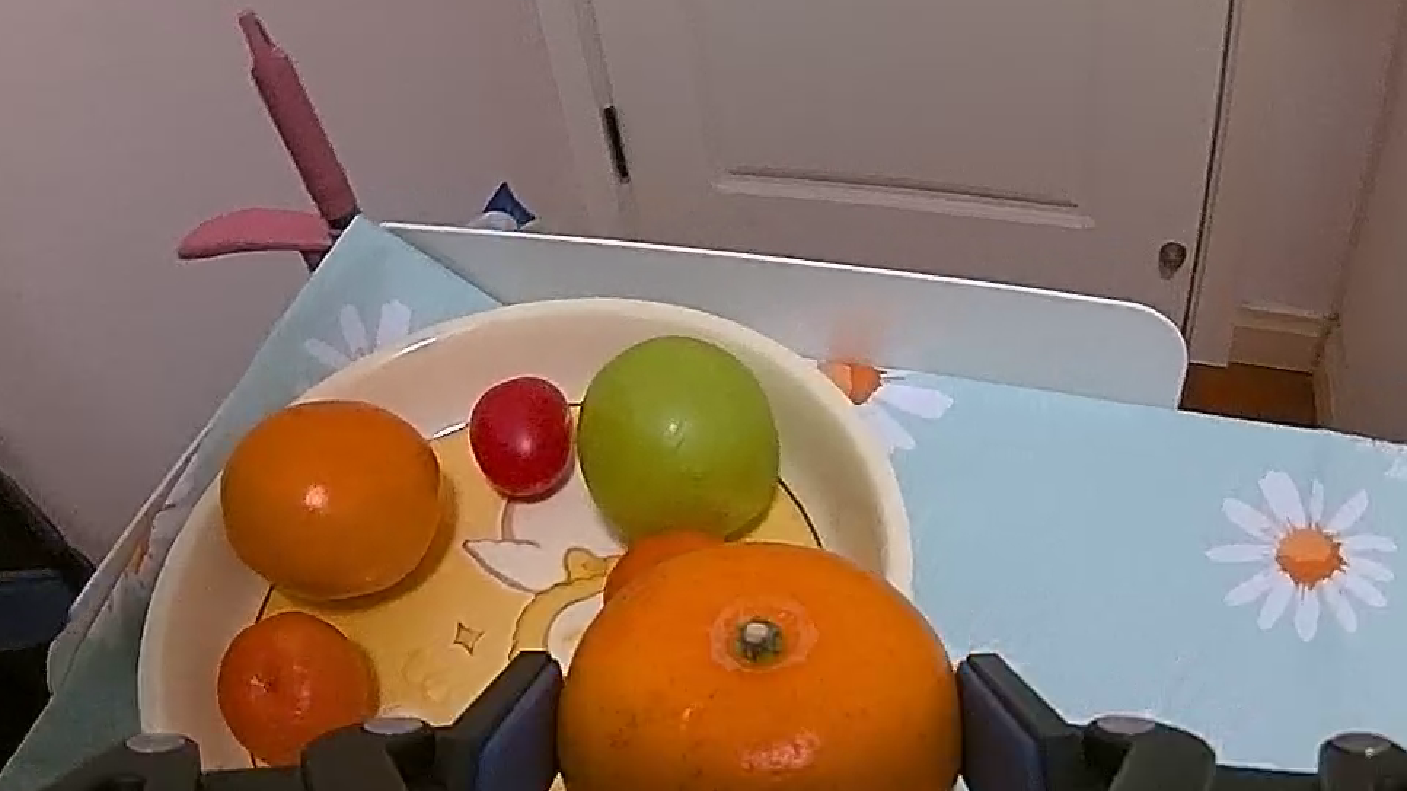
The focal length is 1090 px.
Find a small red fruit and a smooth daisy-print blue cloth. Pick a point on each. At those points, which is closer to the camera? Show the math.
Small red fruit: at (520, 424), depth ~ 29.9 cm
Smooth daisy-print blue cloth: at (1264, 589), depth ~ 26.2 cm
Depths: 26.2 < 29.9
Closer to the camera: smooth daisy-print blue cloth
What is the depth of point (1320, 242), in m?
1.177
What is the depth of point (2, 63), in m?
0.605
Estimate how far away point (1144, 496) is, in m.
0.288
